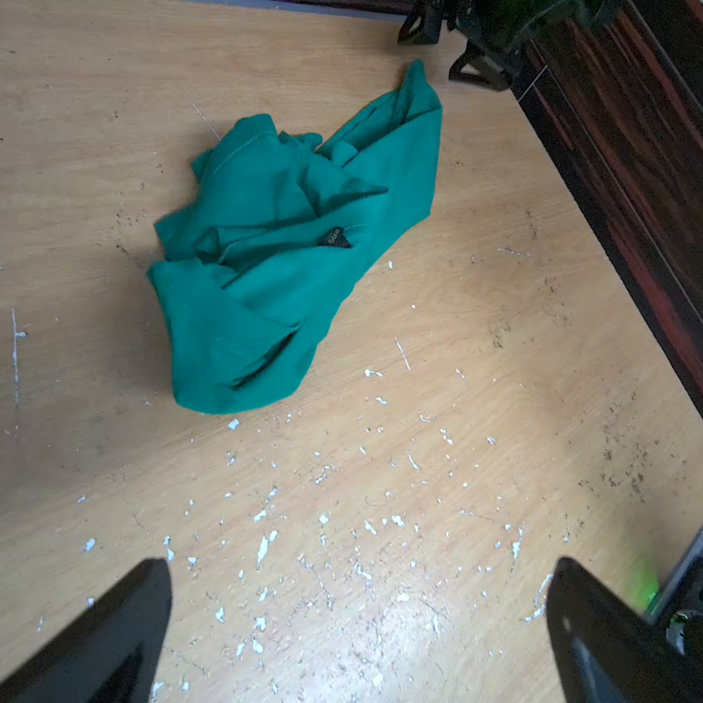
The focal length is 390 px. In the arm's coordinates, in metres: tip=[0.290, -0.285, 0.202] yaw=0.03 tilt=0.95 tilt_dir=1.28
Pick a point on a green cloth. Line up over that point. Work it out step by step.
Green cloth: at (256, 276)
Where the gripper would land: (217, 554)
Offset right in the image ≈ -0.003 m
Offset up in the image ≈ 0.156 m
Image right, in the arm's axes = (cos(yaw), sin(yaw)) = (cos(0.03), sin(0.03)) = (1.000, 0.030)
Image up, in the arm's axes = (-sin(yaw), cos(yaw)) = (-0.030, 1.000)
Move = offset right * image right + offset up * image up = -0.003 * (1.000, 0.030) + 0.156 * (-0.030, 1.000) = (-0.008, 0.156) m
New position = tip + move = (0.290, -0.285) + (-0.008, 0.156) = (0.282, -0.129) m
Length of the move = sqrt((-0.008)^2 + 0.156^2) = 0.156 m
Lined up to begin with (within 0.02 m)? 0.156 >= 0.02, so no
